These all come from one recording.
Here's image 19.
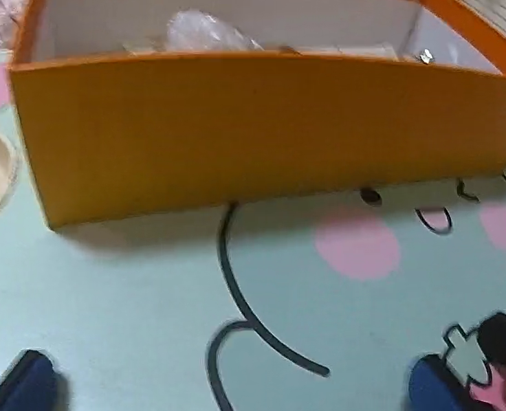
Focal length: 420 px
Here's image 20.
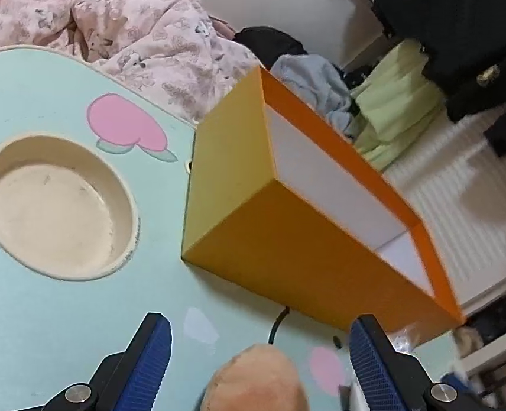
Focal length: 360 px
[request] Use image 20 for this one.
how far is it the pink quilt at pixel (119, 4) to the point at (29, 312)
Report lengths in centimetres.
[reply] Straight line: 66.8 centimetres.
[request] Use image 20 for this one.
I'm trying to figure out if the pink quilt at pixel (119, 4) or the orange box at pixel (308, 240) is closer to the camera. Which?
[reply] I'd say the orange box.
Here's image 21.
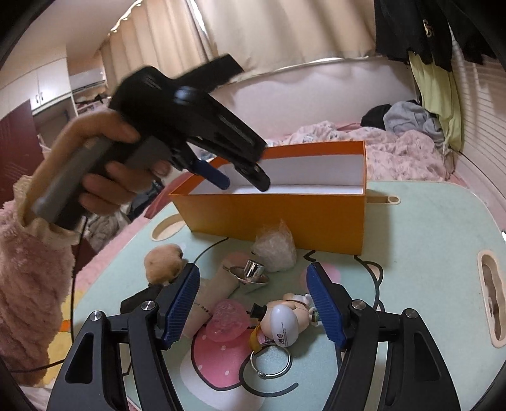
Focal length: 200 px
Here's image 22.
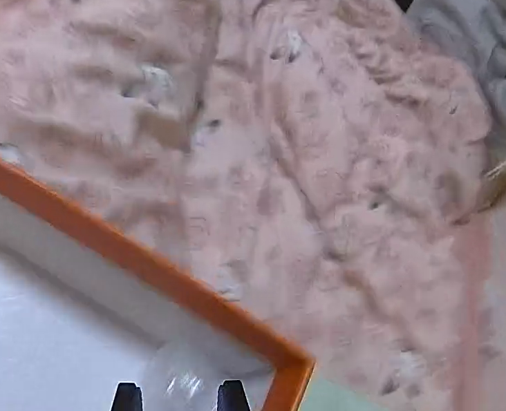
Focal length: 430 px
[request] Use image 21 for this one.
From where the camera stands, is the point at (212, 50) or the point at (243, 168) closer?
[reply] Pretty sure it's the point at (243, 168).
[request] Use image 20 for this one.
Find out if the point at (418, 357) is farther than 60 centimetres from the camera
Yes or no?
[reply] no
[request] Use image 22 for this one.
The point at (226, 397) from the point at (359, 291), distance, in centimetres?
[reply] About 42.1 centimetres.
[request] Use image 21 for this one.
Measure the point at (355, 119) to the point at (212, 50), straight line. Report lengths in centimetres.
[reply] That's roughly 125.9 centimetres.
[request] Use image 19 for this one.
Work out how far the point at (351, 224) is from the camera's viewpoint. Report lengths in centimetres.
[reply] Roughly 16.7 centimetres from the viewpoint.
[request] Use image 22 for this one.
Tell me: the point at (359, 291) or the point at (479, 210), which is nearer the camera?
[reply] the point at (359, 291)
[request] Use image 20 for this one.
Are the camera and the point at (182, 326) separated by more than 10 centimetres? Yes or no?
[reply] yes
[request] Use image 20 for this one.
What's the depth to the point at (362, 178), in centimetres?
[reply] About 31.7 centimetres.
